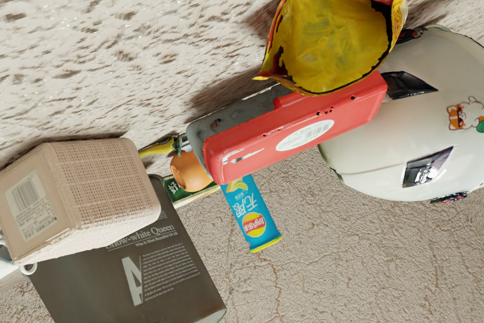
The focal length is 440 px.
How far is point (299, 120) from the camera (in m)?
0.430
